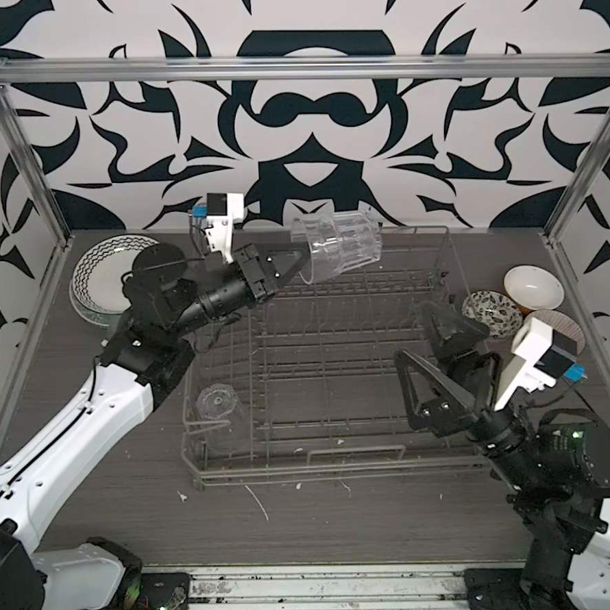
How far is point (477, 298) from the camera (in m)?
1.052
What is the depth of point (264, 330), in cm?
98.9
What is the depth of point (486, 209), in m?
1.230
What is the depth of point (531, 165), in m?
1.147
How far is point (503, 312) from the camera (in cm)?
105.3
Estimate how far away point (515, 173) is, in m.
1.164
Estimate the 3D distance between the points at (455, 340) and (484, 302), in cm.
54.7
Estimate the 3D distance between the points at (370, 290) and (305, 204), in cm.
29.2
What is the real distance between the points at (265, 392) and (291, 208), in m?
0.484
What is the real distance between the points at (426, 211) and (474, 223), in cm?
13.7
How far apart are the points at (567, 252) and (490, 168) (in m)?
0.308
